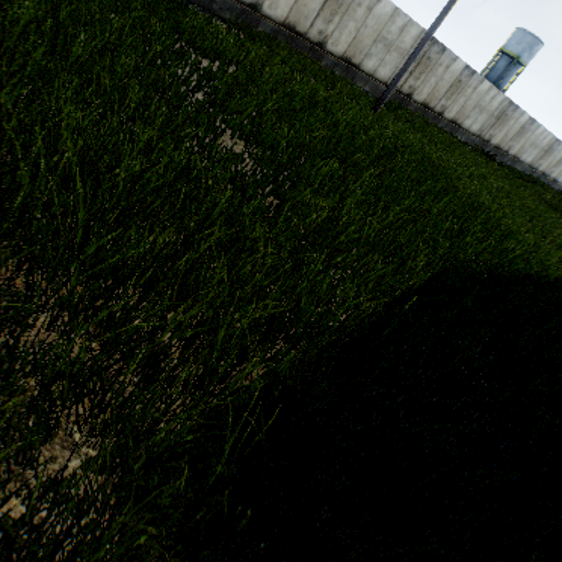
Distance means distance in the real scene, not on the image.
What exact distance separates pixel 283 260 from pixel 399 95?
70.4ft

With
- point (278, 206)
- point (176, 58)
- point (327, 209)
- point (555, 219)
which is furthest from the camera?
point (555, 219)

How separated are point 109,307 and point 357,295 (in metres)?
2.82

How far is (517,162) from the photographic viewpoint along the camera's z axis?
121ft

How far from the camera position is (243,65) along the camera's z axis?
1082 cm

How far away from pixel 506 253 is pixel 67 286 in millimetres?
9758

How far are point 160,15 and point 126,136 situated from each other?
22.9 feet

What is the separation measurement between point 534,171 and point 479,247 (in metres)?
36.4

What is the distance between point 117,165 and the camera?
4191 millimetres

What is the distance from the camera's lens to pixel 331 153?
904 centimetres

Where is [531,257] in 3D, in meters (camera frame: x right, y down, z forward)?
(5.92, -0.63, 11.50)

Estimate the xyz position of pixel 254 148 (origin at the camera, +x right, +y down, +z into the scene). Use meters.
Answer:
(-0.41, -2.04, 7.16)

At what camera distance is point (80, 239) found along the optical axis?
3.28 metres

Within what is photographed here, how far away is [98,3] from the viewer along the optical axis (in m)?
7.64

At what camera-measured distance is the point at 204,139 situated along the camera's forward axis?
20.6 feet

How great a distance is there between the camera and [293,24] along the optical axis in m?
17.1

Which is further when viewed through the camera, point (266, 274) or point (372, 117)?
point (372, 117)

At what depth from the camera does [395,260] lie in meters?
6.46

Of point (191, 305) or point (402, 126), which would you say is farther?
point (402, 126)

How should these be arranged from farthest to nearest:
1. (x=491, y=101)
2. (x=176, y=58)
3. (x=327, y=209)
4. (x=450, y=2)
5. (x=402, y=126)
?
(x=491, y=101)
(x=402, y=126)
(x=450, y=2)
(x=176, y=58)
(x=327, y=209)

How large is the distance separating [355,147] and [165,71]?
520cm

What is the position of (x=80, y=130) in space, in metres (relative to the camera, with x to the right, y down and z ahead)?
(-1.87, -1.42, 4.37)

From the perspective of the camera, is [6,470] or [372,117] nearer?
[6,470]
